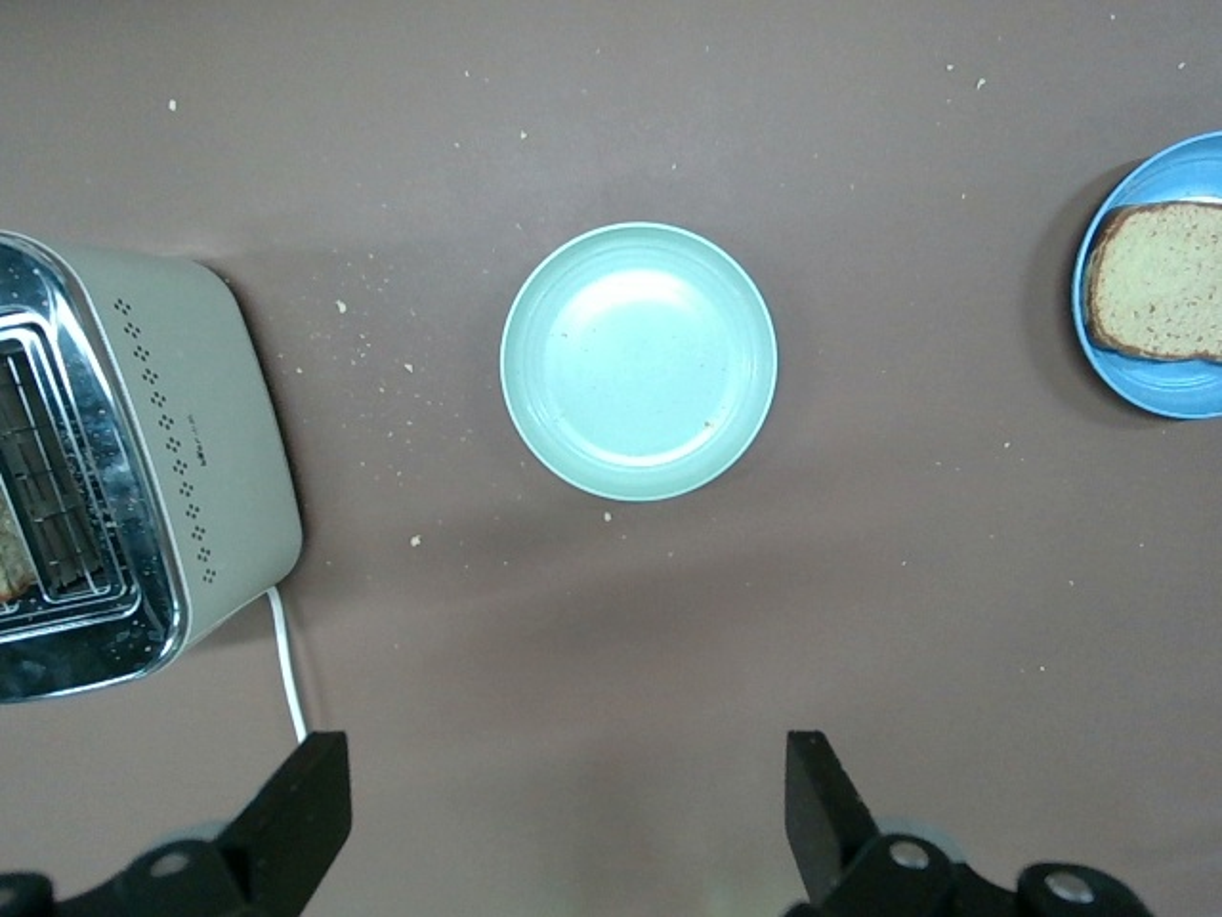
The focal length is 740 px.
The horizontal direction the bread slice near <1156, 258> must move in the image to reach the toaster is left.
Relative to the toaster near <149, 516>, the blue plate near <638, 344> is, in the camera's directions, 27 cm right, 12 cm up and 15 cm forward.
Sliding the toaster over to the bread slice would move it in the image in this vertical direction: up.
